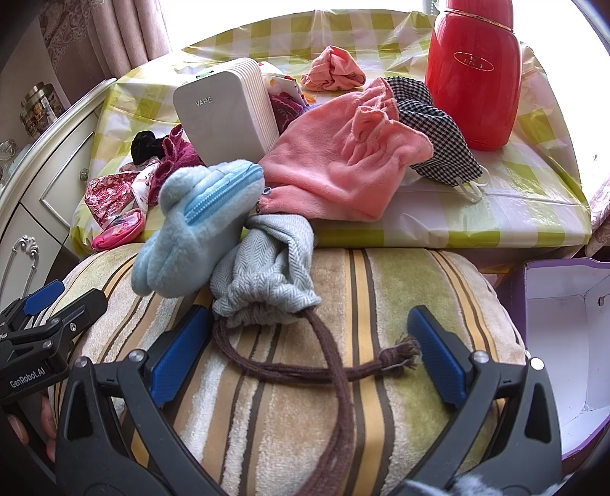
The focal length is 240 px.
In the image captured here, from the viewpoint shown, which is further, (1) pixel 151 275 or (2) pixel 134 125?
(2) pixel 134 125

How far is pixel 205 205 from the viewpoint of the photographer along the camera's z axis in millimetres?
99

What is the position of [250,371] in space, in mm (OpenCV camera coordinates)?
(-24, 56, 84)

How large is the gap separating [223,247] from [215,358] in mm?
55

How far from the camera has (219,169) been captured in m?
0.11

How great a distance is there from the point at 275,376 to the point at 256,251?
0.06 meters

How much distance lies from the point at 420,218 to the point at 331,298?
11.5cm

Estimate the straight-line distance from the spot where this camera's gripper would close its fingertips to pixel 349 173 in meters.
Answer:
0.09

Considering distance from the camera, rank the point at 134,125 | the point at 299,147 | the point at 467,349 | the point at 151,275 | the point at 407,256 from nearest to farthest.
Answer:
the point at 467,349 → the point at 151,275 → the point at 407,256 → the point at 299,147 → the point at 134,125

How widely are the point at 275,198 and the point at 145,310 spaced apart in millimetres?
118

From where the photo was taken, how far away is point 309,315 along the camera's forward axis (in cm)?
9.2

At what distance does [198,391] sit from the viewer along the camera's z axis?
0.245ft

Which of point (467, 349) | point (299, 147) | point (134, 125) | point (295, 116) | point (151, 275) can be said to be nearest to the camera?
point (467, 349)

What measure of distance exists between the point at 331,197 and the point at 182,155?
0.22 metres

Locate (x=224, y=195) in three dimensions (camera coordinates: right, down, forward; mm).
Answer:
(-40, -20, 106)

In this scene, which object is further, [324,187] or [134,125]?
[134,125]

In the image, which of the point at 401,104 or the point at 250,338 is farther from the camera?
the point at 401,104

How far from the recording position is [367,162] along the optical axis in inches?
5.86

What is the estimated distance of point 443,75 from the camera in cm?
18.6

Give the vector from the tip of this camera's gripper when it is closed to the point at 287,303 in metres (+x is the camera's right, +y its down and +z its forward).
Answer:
(-0.010, -0.010, -0.036)

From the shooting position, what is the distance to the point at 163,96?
0.38 metres

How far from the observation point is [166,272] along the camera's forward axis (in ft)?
0.30

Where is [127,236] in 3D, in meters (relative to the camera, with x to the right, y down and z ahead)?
(-0.193, -0.001, 0.195)

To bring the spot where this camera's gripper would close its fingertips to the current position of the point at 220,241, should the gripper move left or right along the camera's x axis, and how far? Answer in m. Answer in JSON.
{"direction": "left", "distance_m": 0.045}

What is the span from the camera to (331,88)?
1.138 ft

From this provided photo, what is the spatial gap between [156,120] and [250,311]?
1.693 ft

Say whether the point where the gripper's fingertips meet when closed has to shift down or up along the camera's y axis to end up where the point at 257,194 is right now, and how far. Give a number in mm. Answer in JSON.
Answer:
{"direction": "up", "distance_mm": 59}
